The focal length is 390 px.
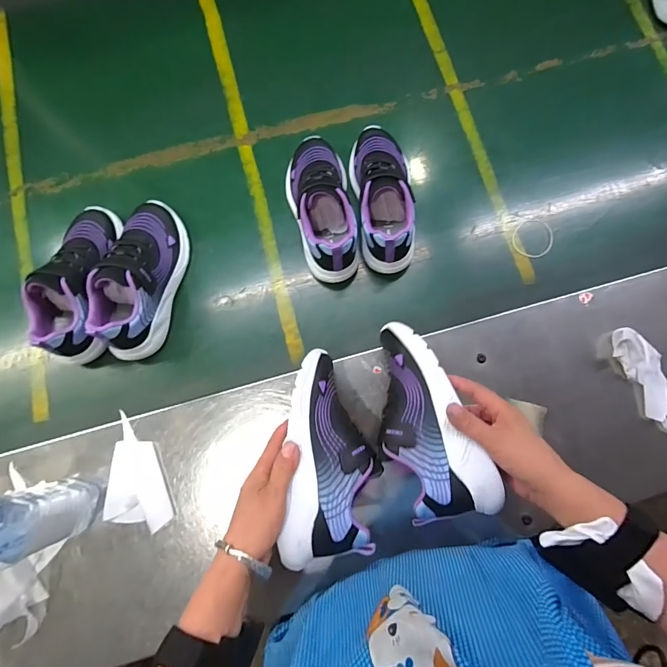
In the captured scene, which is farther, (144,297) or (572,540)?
(144,297)

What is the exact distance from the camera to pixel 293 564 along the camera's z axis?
368 millimetres

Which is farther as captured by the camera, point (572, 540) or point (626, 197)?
point (626, 197)

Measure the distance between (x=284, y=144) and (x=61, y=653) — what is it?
70.3cm

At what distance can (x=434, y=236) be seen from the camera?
587mm

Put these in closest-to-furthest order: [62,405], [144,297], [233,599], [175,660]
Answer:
[175,660] < [233,599] < [144,297] < [62,405]

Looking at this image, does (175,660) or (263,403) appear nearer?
(175,660)

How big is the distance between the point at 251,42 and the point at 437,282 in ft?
1.697

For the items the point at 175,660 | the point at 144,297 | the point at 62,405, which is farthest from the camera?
the point at 62,405

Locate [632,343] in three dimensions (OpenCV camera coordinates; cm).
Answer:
(37.8, 1.1, 48.0)

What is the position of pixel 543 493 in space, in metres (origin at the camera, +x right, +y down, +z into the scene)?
(0.183, 0.138, 0.341)

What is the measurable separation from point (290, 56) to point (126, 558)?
30.47 inches

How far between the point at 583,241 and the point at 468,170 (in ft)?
0.655

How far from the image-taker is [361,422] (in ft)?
1.652

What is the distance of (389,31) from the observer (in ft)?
2.032

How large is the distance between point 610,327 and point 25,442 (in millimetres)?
791

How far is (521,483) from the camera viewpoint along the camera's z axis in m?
0.357

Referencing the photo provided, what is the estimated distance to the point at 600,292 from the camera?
515mm

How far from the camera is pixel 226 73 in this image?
621 millimetres

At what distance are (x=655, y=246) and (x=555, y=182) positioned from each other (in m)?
0.169

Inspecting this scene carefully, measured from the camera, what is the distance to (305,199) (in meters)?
0.489

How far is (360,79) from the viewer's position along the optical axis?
2.051 ft

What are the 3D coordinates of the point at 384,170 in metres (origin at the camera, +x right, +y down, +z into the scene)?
(0.068, -0.214, 0.499)
